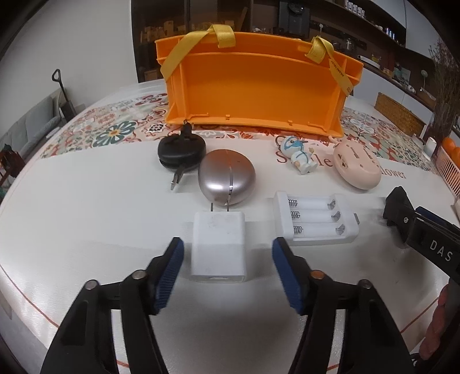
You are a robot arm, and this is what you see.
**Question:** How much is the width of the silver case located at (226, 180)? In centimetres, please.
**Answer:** About 5.1 centimetres.

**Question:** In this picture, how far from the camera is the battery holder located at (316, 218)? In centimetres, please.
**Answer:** About 14.3 centimetres.

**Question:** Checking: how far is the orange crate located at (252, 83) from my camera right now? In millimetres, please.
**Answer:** About 203 millimetres.

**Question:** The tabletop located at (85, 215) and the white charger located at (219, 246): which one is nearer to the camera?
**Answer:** The white charger.

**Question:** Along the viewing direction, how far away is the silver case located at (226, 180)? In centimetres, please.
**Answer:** About 14.1 centimetres.

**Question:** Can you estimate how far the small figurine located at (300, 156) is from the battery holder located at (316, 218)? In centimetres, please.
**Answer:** About 7.6 centimetres.

